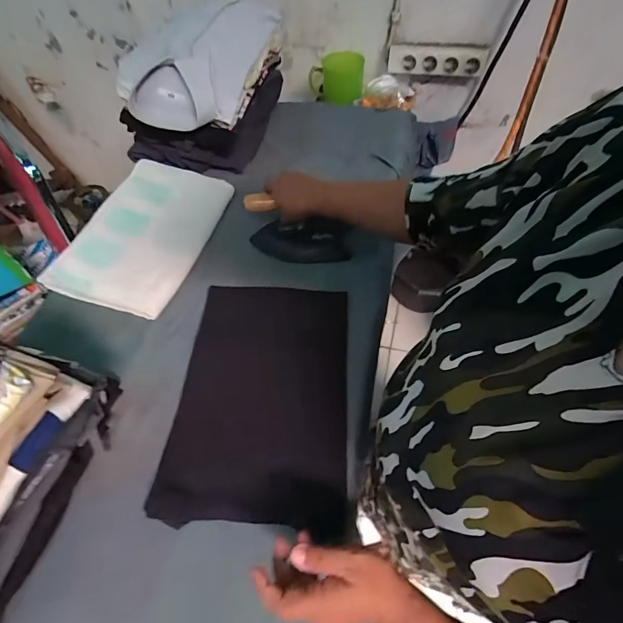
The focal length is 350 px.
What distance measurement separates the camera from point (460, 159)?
1083mm

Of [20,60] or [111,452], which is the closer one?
[111,452]

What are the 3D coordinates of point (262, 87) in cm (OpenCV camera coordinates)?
(-11.1, -51.3, 81.2)

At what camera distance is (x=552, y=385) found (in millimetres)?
213

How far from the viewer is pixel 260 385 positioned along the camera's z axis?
0.732 m

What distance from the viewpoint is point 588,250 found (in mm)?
216

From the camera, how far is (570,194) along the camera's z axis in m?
0.237

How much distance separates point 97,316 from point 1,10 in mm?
1251

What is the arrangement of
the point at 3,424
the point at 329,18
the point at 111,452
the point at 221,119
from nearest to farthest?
the point at 3,424, the point at 111,452, the point at 221,119, the point at 329,18

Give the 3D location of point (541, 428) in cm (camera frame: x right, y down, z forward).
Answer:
(13.4, 6.8, 20.6)

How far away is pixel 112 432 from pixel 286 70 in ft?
3.511

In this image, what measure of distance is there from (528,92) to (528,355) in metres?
0.720

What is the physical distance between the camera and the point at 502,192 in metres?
0.329

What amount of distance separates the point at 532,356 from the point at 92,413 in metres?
0.472

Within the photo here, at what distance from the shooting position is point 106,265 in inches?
24.78

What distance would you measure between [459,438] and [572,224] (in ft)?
0.529

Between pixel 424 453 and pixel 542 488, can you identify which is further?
pixel 424 453

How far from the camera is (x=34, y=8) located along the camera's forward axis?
40.97 inches

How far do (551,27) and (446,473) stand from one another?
0.841m

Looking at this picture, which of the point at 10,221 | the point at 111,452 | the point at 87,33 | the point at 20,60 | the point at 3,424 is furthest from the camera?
the point at 10,221

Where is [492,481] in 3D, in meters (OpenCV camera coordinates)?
(0.111, 0.104, 0.217)

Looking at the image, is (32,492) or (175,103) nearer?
(32,492)

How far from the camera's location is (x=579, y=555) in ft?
0.589
